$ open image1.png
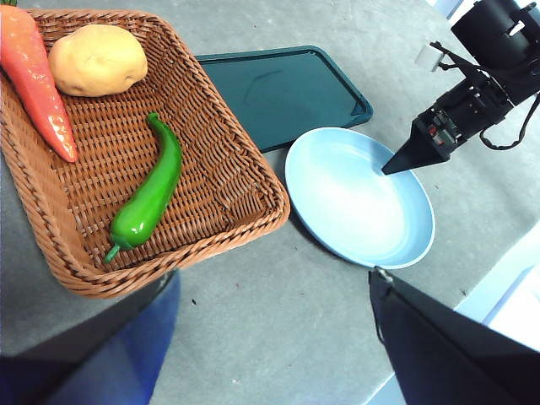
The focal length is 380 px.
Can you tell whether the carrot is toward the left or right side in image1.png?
left
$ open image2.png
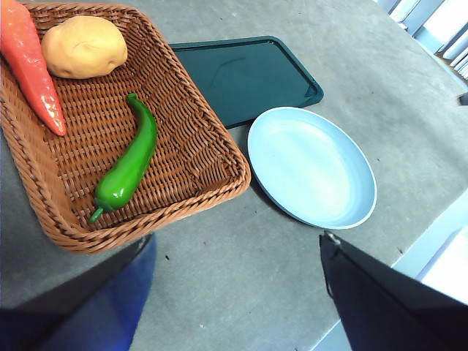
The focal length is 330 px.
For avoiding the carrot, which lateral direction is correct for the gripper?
right
